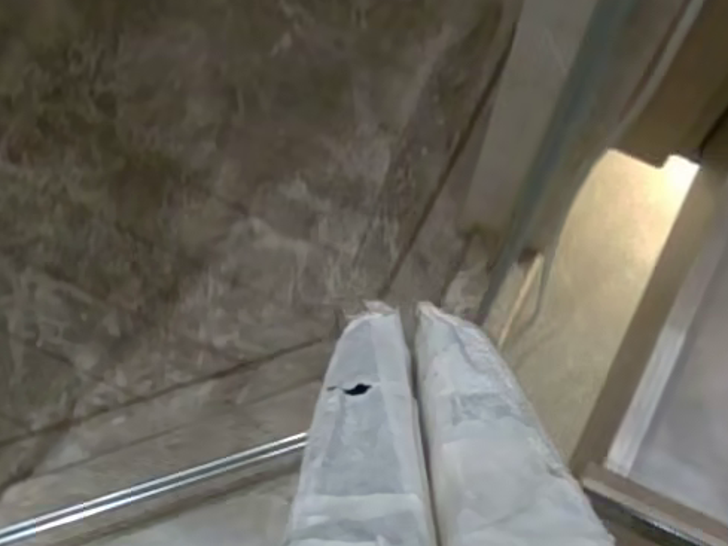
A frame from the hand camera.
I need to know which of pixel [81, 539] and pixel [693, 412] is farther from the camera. pixel [81, 539]
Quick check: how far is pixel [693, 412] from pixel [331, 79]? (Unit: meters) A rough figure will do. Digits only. 0.51
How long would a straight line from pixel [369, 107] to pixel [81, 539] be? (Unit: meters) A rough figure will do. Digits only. 0.51
